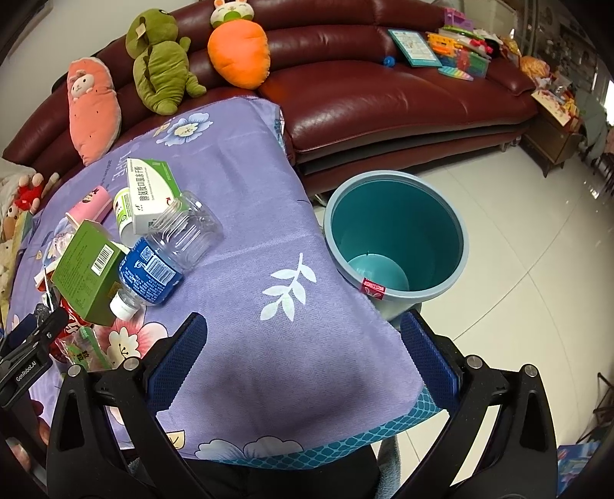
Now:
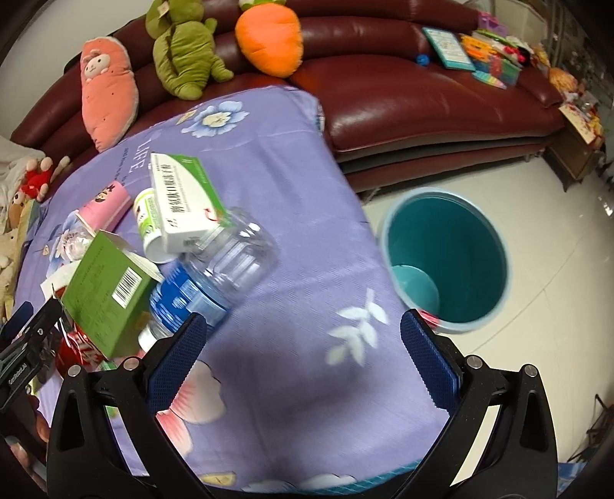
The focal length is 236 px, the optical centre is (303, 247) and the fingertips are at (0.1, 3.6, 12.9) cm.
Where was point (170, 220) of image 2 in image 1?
[138, 205]
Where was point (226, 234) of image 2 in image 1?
[178, 211]
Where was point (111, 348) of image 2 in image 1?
[87, 310]
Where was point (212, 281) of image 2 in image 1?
[166, 248]
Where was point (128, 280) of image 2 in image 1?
[104, 254]
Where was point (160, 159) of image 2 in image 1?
[134, 162]
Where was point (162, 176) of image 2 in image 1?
[134, 175]
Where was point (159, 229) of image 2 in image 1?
[130, 216]
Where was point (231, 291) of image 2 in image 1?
[181, 256]
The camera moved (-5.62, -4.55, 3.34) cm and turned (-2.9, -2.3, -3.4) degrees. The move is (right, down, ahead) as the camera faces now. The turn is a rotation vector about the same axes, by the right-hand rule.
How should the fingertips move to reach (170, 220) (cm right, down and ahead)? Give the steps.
In image 1: (138, 205)
Lens distortion: too large to triangulate
Depth ≈ 19.3 cm
Right of the camera ≈ -12.2 cm
Down from the camera ≈ -2.5 cm
Offset = (right, down, depth) - fingertips = (-12.2, -2.5, 19.3) - (0.1, 3.6, 12.9) = (-12.3, -6.1, 6.4) cm
Between the fingers? no
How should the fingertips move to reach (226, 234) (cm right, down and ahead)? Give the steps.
In image 1: (178, 211)
Lens distortion: too large to triangulate
Depth ≈ 18.3 cm
Right of the camera ≈ -6.2 cm
Down from the camera ≈ -1.1 cm
Offset = (right, down, depth) - fingertips = (-6.2, -1.1, 18.3) - (0.1, 3.6, 12.9) = (-6.3, -4.7, 5.4) cm
Between the fingers? no
